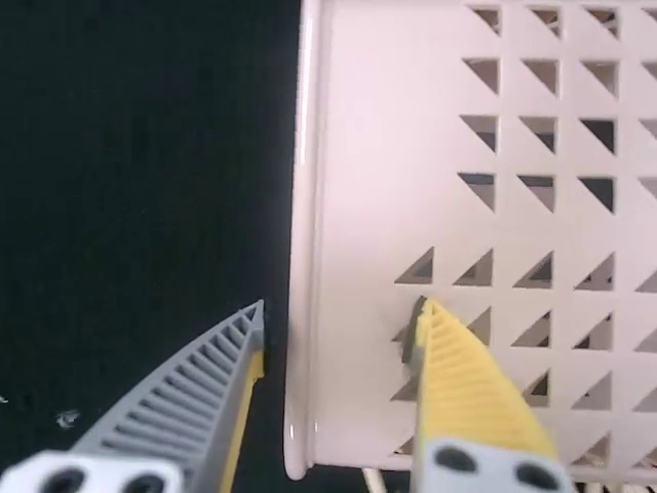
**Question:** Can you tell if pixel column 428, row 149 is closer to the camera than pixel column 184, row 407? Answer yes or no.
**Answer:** no

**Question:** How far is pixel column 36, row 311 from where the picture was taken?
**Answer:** 160 millimetres

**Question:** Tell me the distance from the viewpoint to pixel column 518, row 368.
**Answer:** 143 millimetres

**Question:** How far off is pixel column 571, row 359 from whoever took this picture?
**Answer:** 143 millimetres

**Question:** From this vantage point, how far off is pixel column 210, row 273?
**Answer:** 156 millimetres

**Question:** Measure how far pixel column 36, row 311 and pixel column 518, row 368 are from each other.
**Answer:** 159 millimetres

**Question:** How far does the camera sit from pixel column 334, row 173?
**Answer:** 145 millimetres

